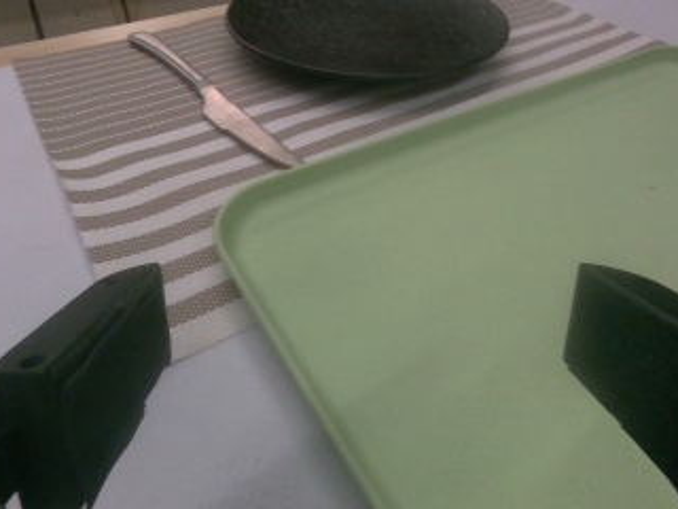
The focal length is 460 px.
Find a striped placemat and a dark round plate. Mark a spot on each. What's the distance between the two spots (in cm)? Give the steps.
Striped placemat: at (151, 168), depth ~ 24.4 cm
Dark round plate: at (380, 39), depth ~ 34.5 cm
Gap in the image plane ~ 17.8 cm
Depth gap = 34.5 - 24.4 = 10.1 cm
Straight-line distance = sqrt(gap in the image plane**2 + depth gap**2) = sqrt(17.8**2 + 10.1**2) = 20.5 cm
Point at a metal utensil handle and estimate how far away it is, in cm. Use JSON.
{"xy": [143, 39], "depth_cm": 35.2}
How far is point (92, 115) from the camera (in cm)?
28.1
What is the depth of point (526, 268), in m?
0.199
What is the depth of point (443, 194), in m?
0.231
